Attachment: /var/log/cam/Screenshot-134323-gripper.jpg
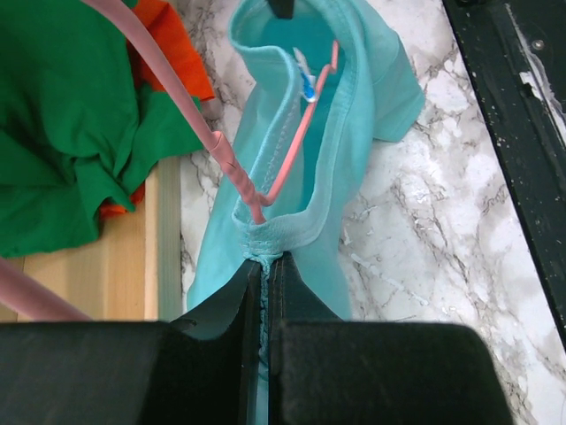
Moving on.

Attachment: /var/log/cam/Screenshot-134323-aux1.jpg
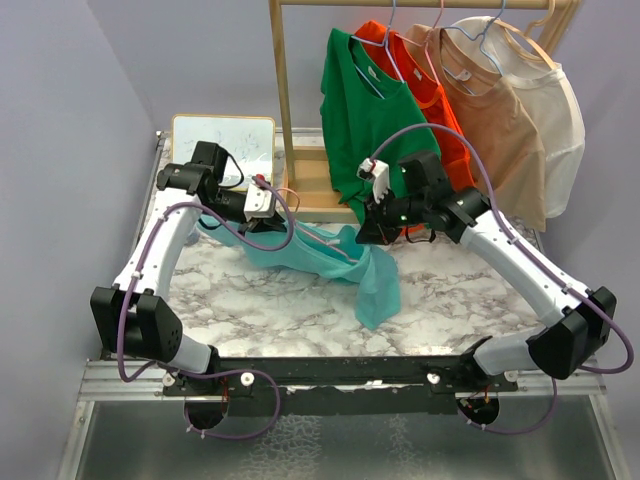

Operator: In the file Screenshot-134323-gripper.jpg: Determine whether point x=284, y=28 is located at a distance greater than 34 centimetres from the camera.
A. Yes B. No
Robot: B. No
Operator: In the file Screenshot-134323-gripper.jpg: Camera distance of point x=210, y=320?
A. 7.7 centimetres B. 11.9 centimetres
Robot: A. 7.7 centimetres
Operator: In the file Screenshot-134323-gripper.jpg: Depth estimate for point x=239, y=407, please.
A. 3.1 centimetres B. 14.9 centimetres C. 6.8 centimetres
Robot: C. 6.8 centimetres
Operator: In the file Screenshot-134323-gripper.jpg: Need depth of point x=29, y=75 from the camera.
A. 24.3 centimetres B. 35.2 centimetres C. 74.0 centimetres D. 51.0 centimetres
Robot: B. 35.2 centimetres
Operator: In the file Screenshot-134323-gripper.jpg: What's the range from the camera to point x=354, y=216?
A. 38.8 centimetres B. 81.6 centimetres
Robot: A. 38.8 centimetres
